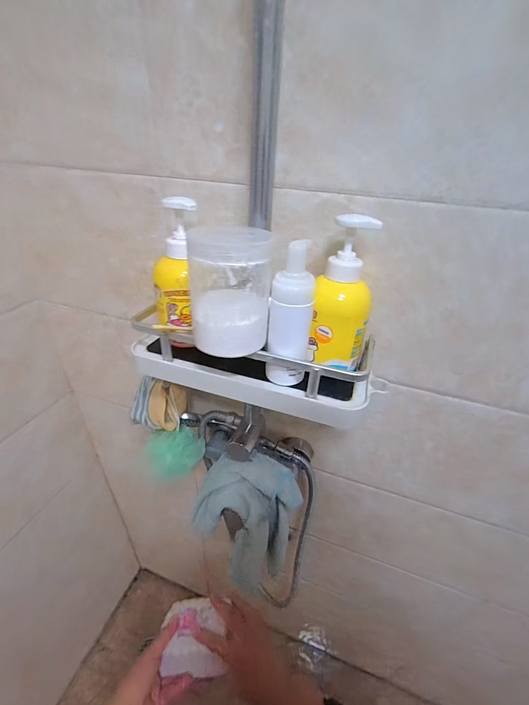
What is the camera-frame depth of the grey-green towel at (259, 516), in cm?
51.4
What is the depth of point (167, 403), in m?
0.469
